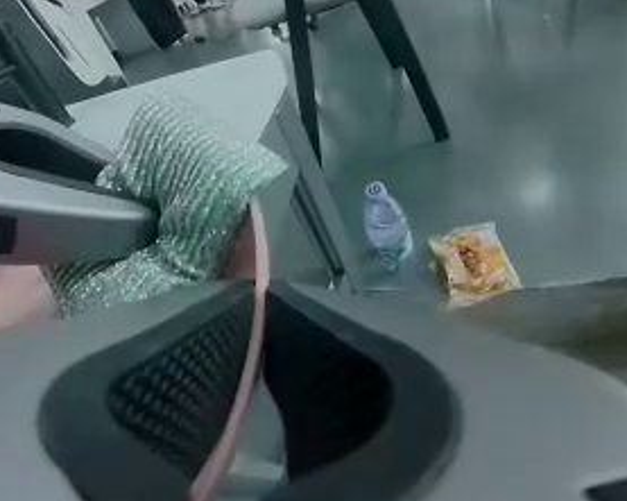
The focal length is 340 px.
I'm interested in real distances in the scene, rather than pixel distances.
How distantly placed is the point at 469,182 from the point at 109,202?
2.415ft

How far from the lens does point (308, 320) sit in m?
0.096

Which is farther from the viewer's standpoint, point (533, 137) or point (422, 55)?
point (422, 55)

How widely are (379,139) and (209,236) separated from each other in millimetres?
825

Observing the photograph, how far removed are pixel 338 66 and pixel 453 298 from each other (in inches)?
37.18

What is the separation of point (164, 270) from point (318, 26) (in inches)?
66.28

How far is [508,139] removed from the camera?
746mm

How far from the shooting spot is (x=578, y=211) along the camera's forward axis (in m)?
0.603

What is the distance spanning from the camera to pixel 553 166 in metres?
0.669

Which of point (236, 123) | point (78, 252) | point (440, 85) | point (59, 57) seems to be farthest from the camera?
point (59, 57)

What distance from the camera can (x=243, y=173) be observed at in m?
0.126

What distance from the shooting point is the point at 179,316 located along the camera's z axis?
0.089 metres

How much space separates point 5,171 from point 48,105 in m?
0.396

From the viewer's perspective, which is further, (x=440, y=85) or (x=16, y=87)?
(x=440, y=85)

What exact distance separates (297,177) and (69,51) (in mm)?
1556

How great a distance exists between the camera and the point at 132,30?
233.8 centimetres

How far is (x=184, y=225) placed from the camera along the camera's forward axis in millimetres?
134

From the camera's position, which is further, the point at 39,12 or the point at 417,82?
the point at 39,12

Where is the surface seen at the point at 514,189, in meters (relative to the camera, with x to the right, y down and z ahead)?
(0.422, -0.101, 0.675)

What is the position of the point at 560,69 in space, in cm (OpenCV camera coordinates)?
(74.5, -45.3, 80.1)

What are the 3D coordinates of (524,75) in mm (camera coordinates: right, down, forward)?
(634, -449, 835)

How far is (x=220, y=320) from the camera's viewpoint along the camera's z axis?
0.323ft

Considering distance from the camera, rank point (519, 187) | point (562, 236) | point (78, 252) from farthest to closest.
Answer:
point (519, 187) → point (562, 236) → point (78, 252)
